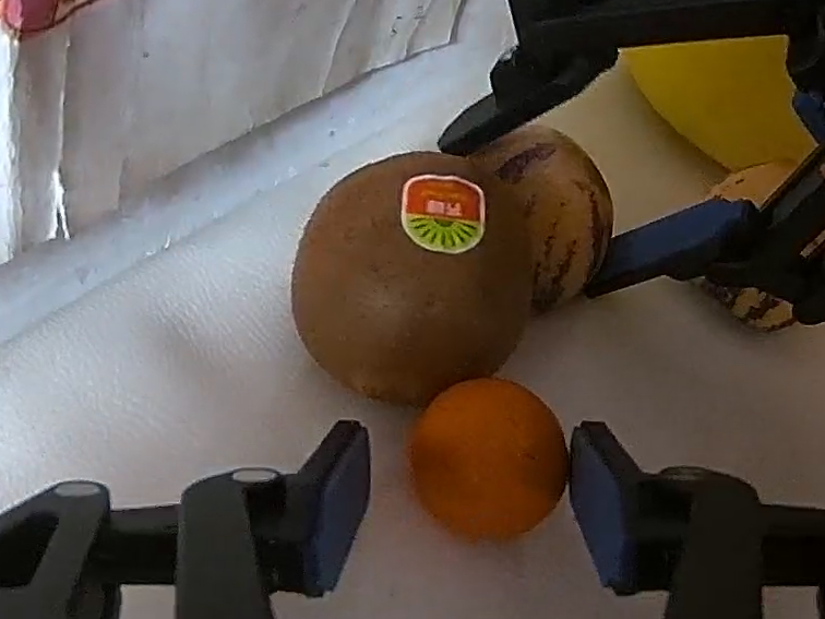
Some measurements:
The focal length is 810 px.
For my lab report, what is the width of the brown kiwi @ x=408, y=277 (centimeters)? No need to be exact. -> 5 cm
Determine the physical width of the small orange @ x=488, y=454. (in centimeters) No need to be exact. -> 3 cm
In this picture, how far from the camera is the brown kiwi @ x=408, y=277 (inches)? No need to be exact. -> 7 in
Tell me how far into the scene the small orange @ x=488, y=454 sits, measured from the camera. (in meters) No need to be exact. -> 0.15 m
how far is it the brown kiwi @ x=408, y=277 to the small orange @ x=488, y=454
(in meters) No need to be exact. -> 0.04 m
